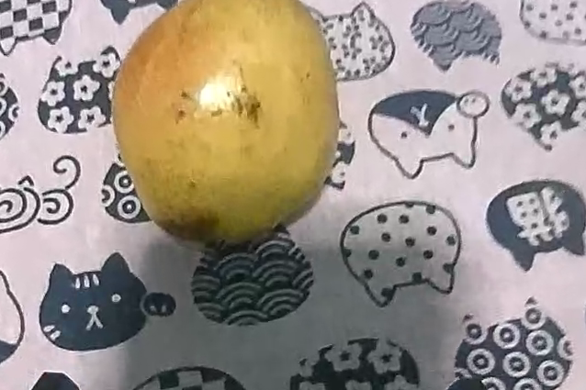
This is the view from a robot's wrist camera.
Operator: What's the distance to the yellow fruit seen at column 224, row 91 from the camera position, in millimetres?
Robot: 146
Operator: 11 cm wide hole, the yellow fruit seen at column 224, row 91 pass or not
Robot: yes
